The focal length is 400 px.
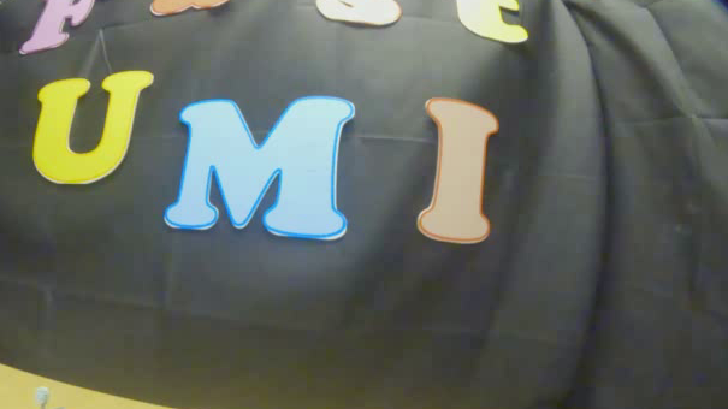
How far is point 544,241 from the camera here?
2.294 feet

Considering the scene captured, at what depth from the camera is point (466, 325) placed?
66.1 centimetres

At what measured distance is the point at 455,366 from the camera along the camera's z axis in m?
0.65

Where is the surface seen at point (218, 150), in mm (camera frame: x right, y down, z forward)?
(-253, -118, 659)

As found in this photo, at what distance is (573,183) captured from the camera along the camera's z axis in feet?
2.38

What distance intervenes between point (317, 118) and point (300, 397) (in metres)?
0.58

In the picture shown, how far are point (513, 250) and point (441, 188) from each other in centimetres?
18.9

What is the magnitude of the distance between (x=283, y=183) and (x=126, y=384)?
1.772 ft

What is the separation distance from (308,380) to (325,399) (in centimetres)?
5.5

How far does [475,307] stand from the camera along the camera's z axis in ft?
2.19

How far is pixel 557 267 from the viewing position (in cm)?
69.6

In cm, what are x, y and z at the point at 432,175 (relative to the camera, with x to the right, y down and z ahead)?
(12.4, -6.3, 68.9)

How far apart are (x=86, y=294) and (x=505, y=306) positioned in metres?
0.82

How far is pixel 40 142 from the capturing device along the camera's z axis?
63.3cm

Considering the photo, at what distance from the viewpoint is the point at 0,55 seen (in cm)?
65.4

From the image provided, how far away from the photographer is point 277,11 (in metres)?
0.72

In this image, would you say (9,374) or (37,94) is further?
(37,94)

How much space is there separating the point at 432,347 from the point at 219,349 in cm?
39.0

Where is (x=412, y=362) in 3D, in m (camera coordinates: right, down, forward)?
(0.099, 0.314, 0.640)
